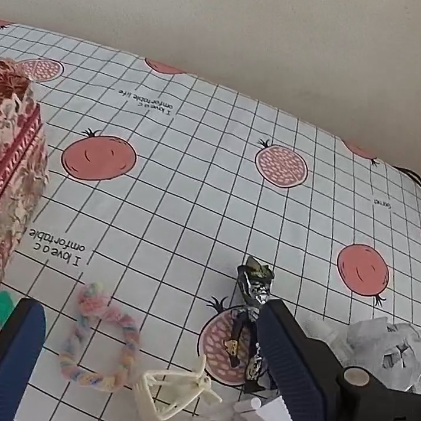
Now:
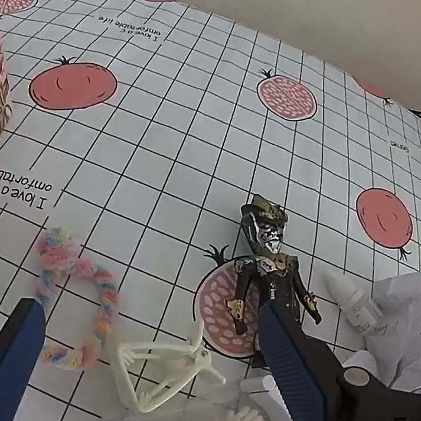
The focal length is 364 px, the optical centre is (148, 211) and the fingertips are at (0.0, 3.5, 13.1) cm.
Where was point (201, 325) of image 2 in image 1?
[203, 359]
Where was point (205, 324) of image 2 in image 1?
[207, 359]
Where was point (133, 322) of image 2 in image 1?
[151, 357]
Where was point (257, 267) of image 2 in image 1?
[248, 315]
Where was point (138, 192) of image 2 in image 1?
[155, 254]
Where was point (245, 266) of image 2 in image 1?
[239, 313]
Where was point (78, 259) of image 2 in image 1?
[108, 307]
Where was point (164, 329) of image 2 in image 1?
[175, 363]
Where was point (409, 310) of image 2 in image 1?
[374, 348]
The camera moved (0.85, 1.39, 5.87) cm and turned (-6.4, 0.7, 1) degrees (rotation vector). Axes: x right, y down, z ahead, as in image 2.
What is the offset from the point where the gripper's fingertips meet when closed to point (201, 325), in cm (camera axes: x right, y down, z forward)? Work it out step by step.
Same point in image 1: (203, 359)
Lens distortion: too large to triangulate
Depth by eye: about 20.2 cm
Right of the camera: about 3.0 cm
Down from the camera: about 6.6 cm
Offset = (right, down, depth) - fingertips = (3.0, 6.6, 20.2) - (0.0, 3.5, 13.1) = (3.0, 3.1, 7.1) cm
Would the fingertips close on that exact spot? no
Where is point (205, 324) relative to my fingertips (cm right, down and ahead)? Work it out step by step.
Same point in image 1: (207, 359)
Lens distortion: too large to triangulate
Depth by eye: about 20.4 cm
Right of the camera: about 3.3 cm
Down from the camera: about 6.6 cm
Offset = (right, down, depth) - fingertips = (3.3, 6.6, 20.4) - (0.0, 3.5, 13.1) = (3.3, 3.1, 7.3) cm
Would the fingertips close on that exact spot? no
